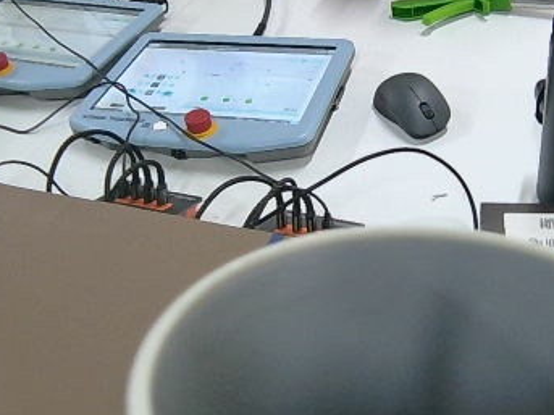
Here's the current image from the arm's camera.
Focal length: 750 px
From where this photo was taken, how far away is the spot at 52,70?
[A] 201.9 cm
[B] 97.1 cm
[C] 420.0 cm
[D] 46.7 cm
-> [B] 97.1 cm
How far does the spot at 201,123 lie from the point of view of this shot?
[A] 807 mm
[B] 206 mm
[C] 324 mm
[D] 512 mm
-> [A] 807 mm
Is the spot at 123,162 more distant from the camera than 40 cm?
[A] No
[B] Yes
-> [B] Yes
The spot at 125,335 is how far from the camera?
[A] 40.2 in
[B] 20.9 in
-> [B] 20.9 in
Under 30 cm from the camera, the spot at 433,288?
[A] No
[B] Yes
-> [B] Yes
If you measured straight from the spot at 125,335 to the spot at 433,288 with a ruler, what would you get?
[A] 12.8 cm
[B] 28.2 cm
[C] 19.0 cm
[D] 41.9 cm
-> [D] 41.9 cm
